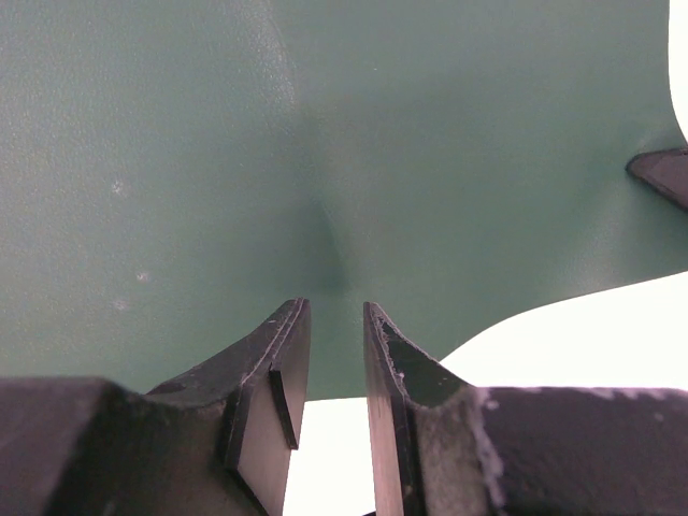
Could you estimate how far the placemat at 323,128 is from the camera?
20.8 cm

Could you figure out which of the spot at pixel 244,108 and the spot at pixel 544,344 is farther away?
the spot at pixel 544,344

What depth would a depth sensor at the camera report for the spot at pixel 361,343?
24.6 cm

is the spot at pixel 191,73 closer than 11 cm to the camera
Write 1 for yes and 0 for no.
0

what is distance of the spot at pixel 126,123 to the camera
19.3 cm

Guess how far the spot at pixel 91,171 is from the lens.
19.7 cm

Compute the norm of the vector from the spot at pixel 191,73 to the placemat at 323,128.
6.5 cm

